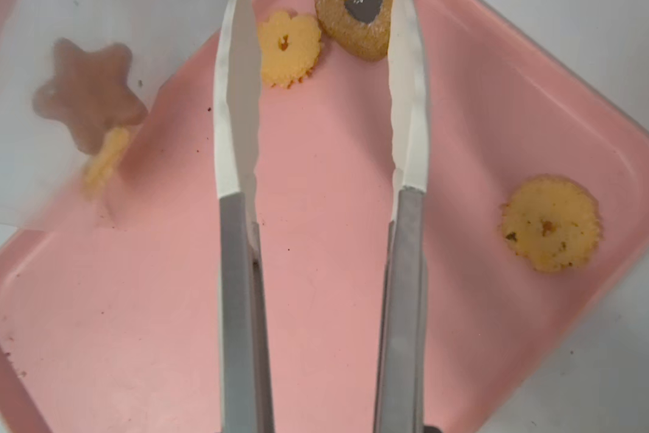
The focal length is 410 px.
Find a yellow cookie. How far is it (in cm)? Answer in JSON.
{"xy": [108, 162], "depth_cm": 22.0}
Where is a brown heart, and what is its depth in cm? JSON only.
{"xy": [360, 10], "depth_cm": 22.4}
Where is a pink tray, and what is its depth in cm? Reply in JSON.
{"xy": [315, 348], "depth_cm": 19.6}
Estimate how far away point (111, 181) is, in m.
0.23
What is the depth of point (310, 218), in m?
0.21
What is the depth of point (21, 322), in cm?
22.3
